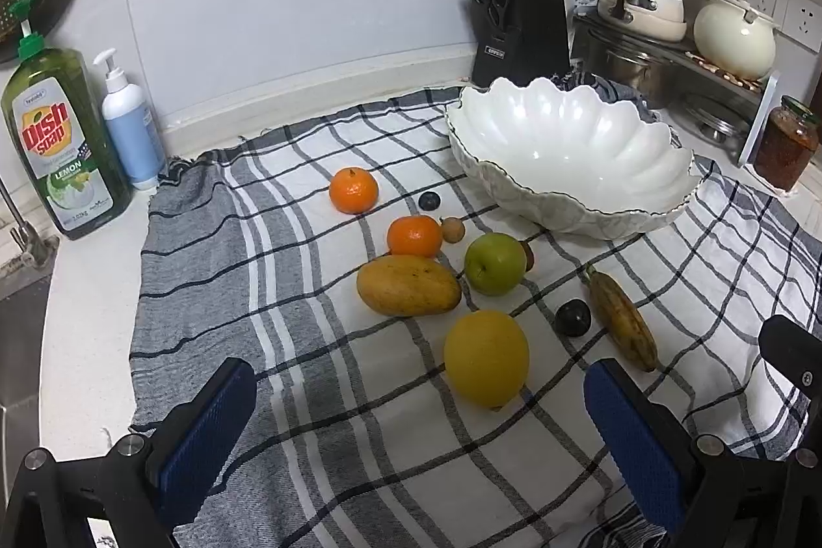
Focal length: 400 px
Width-wise, the green apple near (495, 259) comes in at 0.048m.
To grasp the lemon near (488, 350), the gripper must open about 0.052m.
As far as I can tell, the checked cloth near (368, 502) is 0.201m from the camera.
Between the lemon near (488, 350) and the white scalloped bowl near (571, 162), the more distant from the lens is the white scalloped bowl.
